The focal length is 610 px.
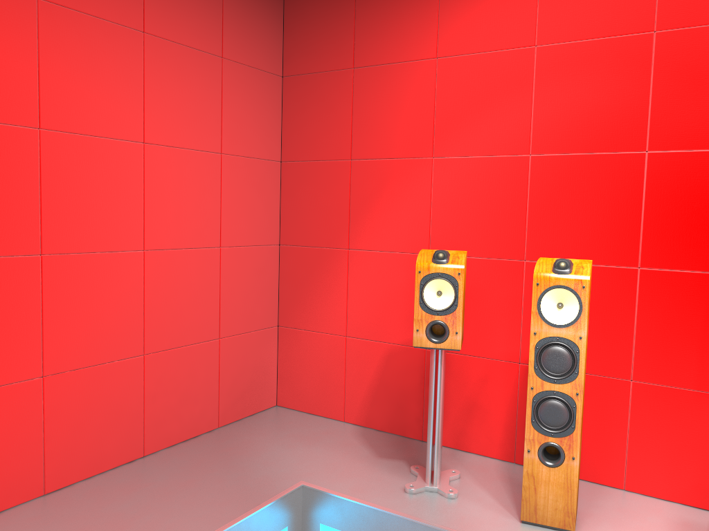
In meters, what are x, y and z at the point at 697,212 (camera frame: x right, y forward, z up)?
(1.42, 2.53, 0.22)

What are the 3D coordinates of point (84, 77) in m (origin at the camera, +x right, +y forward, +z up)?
(-1.13, 2.57, 0.79)

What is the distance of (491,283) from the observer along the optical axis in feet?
9.92

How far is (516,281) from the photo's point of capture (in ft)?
9.70

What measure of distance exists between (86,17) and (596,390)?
8.99 ft

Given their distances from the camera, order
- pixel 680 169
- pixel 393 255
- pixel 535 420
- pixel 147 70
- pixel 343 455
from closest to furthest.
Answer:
pixel 535 420 → pixel 680 169 → pixel 147 70 → pixel 343 455 → pixel 393 255

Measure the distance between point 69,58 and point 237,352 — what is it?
5.67ft

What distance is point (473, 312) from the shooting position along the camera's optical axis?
3082 millimetres

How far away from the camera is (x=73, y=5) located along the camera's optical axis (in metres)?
2.51

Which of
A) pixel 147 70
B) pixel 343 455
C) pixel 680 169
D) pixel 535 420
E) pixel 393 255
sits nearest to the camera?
pixel 535 420

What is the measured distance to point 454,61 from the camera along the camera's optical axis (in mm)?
3062

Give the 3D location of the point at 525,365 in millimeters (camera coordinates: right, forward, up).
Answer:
(824, 2954, -481)

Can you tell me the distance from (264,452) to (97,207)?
1416 mm

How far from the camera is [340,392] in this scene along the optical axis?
139 inches

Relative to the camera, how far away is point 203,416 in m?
3.29

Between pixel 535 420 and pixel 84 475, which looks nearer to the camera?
pixel 535 420

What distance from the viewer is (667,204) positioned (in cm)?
259

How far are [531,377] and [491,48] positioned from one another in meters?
1.59

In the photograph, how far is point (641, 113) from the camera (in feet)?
8.61

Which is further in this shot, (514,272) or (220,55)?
(220,55)

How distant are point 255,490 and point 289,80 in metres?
2.28

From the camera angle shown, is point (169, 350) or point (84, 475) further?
point (169, 350)

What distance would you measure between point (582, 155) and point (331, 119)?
1.39m
